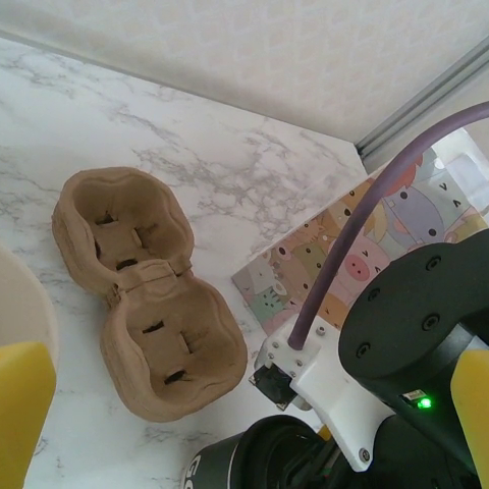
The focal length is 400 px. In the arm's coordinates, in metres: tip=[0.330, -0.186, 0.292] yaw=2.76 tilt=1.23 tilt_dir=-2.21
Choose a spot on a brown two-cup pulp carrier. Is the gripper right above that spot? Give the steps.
Brown two-cup pulp carrier: at (145, 295)
Spot straight below the gripper: (23, 469)
Offset right in the picture ≈ 0.038 m
Offset up in the picture ≈ 0.119 m
Picture right, in the arm's axes = (cos(yaw), sin(yaw)) = (cos(2.76), sin(2.76)) = (-0.928, 0.372)
Picture up, in the arm's axes = (-sin(yaw), cos(yaw)) = (-0.372, -0.928)
Move = offset right * picture right + offset up * picture up = 0.038 * (-0.928, 0.372) + 0.119 * (-0.372, -0.928) = (-0.080, -0.096) m
Goal = tip + move = (0.330, -0.186) + (-0.080, -0.096) = (0.250, -0.282) m
Length of the move = sqrt((-0.080)^2 + (-0.096)^2) = 0.125 m
Lined up (within 0.02 m)? 0.125 >= 0.02, so no
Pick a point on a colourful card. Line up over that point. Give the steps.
Colourful card: at (374, 245)
Spot straight below the gripper: (23, 469)
Offset right in the picture ≈ 0.190 m
Offset up in the picture ≈ 0.170 m
Picture right, in the arm's axes = (cos(yaw), sin(yaw)) = (cos(2.76), sin(2.76)) = (-0.928, 0.372)
Picture up, in the arm's axes = (-sin(yaw), cos(yaw)) = (-0.372, -0.928)
Move = offset right * picture right + offset up * picture up = 0.190 * (-0.928, 0.372) + 0.170 * (-0.372, -0.928) = (-0.240, -0.087) m
Goal = tip + move = (0.330, -0.186) + (-0.240, -0.087) = (0.090, -0.273) m
Length of the move = sqrt((-0.240)^2 + (-0.087)^2) = 0.255 m
Lined up before moving (within 0.02 m)? 0.255 >= 0.02, so no
